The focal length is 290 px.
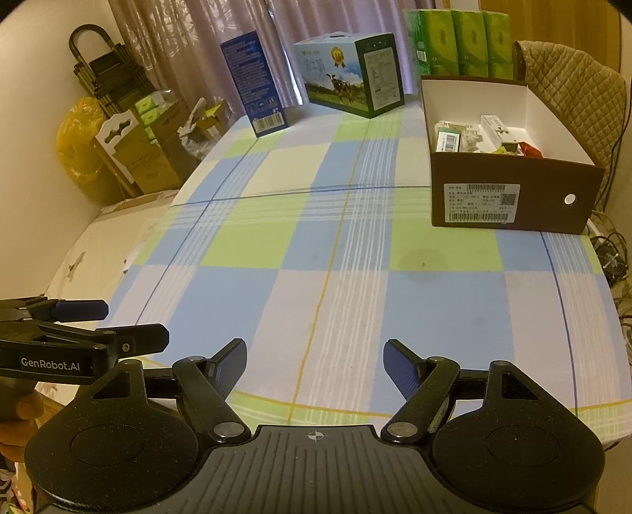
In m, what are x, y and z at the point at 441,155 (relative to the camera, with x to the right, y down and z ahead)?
(0.142, -0.134, 0.294)

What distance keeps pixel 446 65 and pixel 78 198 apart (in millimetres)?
1880

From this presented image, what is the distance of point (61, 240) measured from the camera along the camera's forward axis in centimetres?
124.3

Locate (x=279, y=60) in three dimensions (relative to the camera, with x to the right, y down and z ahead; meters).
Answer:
(-0.201, -1.185, 1.325)

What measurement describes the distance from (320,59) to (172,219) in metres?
0.54

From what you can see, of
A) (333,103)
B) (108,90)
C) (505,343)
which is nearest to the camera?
(505,343)

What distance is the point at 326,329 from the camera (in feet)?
1.08

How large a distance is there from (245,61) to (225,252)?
0.47 metres

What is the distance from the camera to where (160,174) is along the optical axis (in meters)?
1.23

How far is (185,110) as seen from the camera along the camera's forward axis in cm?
126.8

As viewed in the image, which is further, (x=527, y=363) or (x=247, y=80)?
(x=247, y=80)

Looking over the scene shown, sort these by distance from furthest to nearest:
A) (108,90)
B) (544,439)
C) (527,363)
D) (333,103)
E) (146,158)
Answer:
(108,90) > (146,158) > (333,103) > (527,363) > (544,439)

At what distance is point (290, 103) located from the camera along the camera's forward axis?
5.107 ft

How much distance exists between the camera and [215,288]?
1.352 ft

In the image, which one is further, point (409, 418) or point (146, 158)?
point (146, 158)

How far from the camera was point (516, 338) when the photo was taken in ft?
0.84

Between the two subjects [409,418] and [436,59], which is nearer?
[409,418]

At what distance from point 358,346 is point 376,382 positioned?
0.150ft

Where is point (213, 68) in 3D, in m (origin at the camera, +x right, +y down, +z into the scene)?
(-0.618, -1.253, 1.408)

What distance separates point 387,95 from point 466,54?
228 mm

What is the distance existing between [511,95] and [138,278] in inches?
32.92

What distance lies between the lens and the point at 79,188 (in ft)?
4.22

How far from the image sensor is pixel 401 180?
0.46 meters
